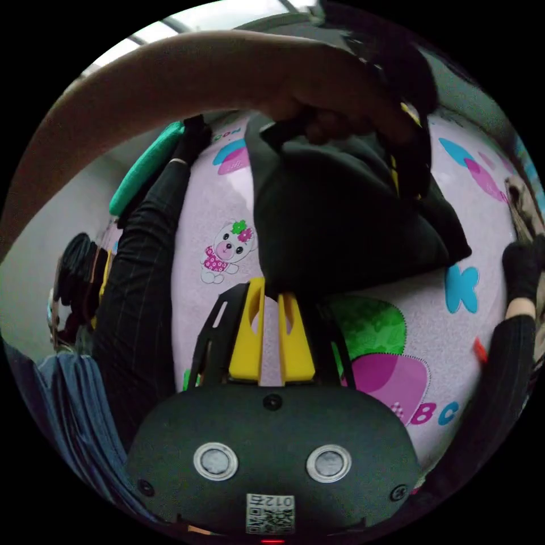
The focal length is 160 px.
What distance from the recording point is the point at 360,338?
16.4cm

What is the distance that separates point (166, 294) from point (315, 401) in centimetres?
34.6

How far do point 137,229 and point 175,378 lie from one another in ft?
1.04

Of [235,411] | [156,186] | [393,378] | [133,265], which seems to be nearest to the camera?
[235,411]

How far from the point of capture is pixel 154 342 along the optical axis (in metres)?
0.24

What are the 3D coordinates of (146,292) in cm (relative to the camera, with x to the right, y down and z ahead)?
(-25.2, 2.9, 25.2)

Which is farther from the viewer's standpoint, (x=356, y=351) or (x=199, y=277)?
(x=199, y=277)

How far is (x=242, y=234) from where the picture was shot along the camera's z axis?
270 mm

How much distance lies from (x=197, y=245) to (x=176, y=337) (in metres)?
0.19

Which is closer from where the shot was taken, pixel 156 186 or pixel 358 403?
pixel 358 403

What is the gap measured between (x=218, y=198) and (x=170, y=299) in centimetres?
25.0

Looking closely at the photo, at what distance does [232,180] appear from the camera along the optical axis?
1.108ft

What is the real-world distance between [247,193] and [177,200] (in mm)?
236

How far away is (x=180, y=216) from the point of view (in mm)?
378

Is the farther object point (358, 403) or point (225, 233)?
point (225, 233)

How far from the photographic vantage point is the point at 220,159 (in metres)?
0.41

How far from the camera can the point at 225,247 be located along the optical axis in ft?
0.91

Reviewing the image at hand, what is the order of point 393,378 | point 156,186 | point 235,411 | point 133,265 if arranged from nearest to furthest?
1. point 235,411
2. point 393,378
3. point 133,265
4. point 156,186

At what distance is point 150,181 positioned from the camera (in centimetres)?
49.9

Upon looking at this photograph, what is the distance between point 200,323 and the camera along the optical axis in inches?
9.76

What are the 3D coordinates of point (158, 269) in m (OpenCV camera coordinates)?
(-0.247, -0.017, 0.287)

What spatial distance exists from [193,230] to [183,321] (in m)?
0.20

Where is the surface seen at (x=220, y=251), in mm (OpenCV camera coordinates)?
(-97, -46, 277)
